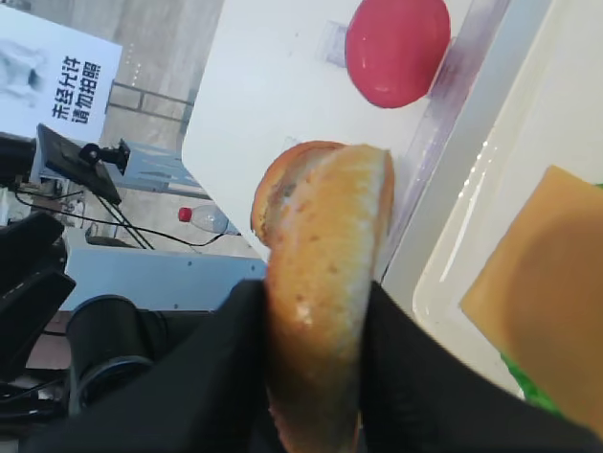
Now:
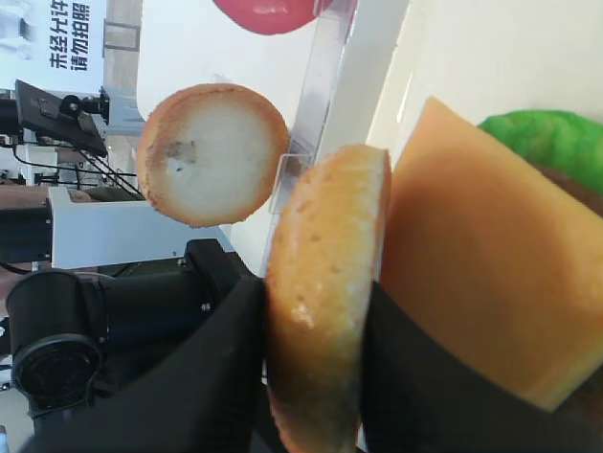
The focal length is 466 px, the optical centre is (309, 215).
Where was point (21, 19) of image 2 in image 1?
[32, 70]
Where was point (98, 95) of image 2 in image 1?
[117, 146]
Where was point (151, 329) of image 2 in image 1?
hidden
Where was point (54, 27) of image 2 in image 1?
[62, 81]
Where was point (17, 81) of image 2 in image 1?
[40, 125]
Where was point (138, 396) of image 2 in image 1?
on the gripper
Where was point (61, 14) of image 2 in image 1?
[72, 70]
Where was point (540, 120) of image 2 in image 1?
out of view
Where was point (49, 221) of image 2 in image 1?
[63, 260]
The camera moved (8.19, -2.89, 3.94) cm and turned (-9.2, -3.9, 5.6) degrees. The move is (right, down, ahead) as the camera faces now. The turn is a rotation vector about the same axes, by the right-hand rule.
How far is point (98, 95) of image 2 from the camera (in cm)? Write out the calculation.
Match in image 1: (117, 146)
Lens distortion: small
With the camera's turn undone = (117, 146) rotated by (9.2, 3.9, -5.6) degrees = (138, 88)
Disparity in x = 138 - 98 = 40 px
Pixels from centre = 138 - 309 = -171 px
Depth = (focal length * move right - pixels from centre * move ahead) / disparity = (466 * 8.19 - (-171) * 3.94) / 40 = (3816.54 - (-673.74)) / 40 = 4490.28 / 40 = 112.3 cm
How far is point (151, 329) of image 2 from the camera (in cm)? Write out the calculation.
Match in image 1: hidden, so can't triangulate
Depth: about 41.8 cm
